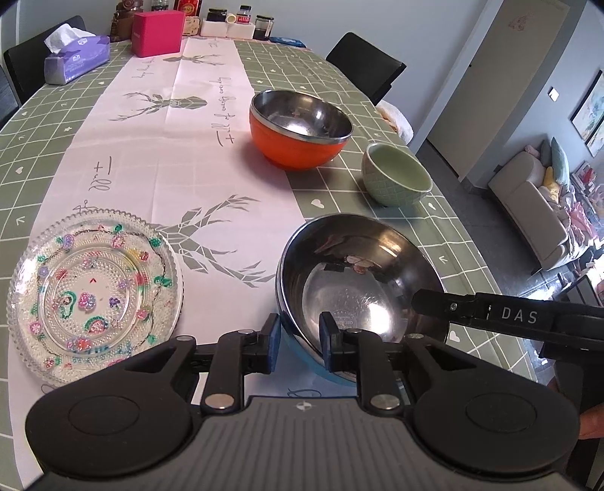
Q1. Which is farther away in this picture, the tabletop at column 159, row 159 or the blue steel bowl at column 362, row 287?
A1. The tabletop

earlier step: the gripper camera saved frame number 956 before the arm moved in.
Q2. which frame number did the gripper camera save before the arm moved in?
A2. frame 956

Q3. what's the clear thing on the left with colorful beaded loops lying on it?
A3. it's a clear glass plate with beaded jewelry on it.

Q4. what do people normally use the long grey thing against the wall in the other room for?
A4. it's normally used for sitting or lounging on.

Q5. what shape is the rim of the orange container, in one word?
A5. round

